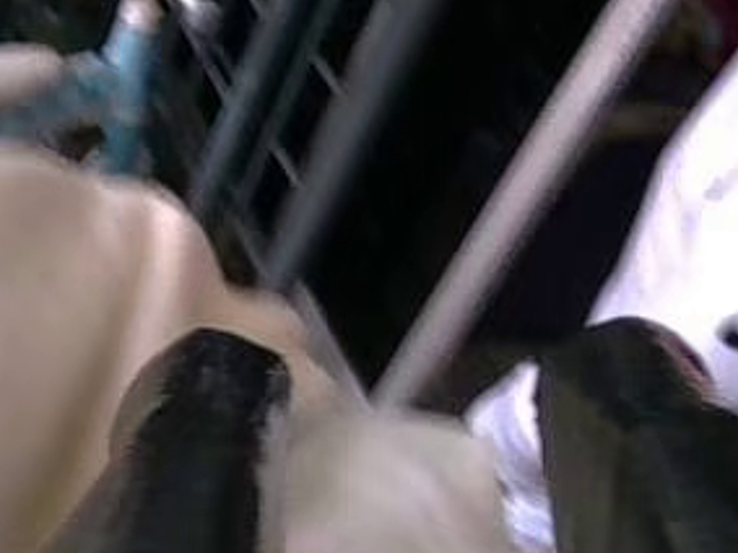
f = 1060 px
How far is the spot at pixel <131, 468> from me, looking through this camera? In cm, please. 7.1 cm
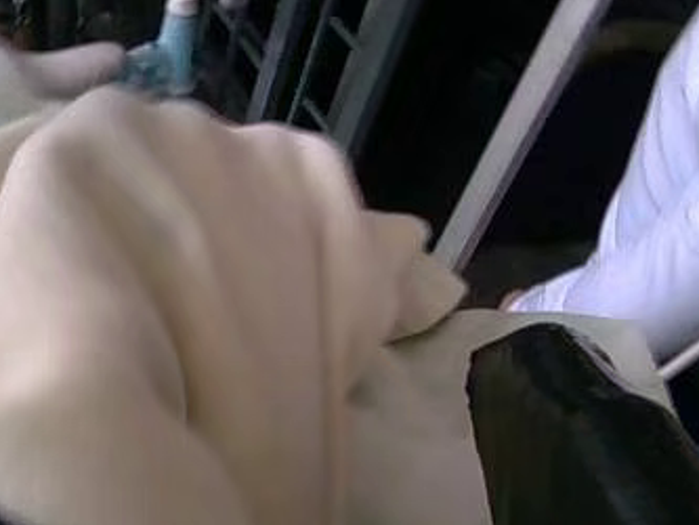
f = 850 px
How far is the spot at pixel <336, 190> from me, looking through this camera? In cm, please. 14.4 cm
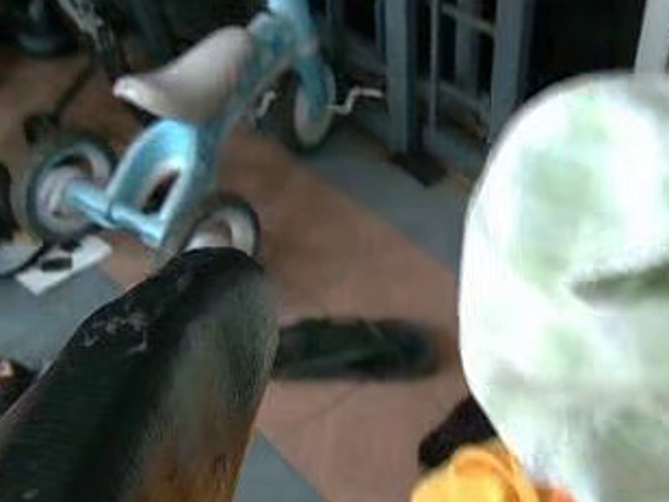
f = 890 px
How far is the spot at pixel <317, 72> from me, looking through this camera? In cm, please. 123.5 cm
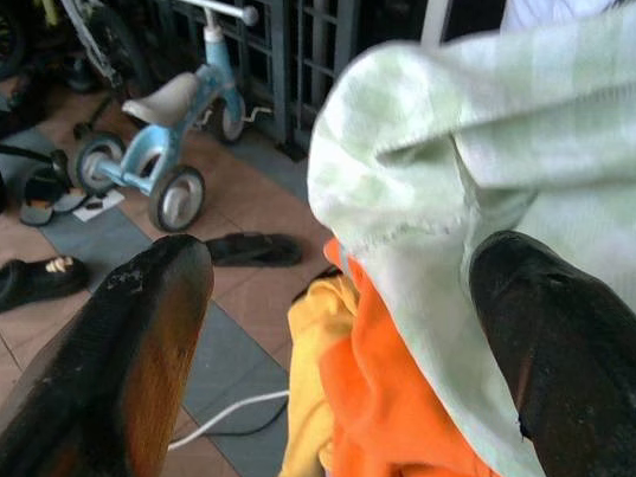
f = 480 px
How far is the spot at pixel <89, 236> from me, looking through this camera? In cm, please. 107.8 cm
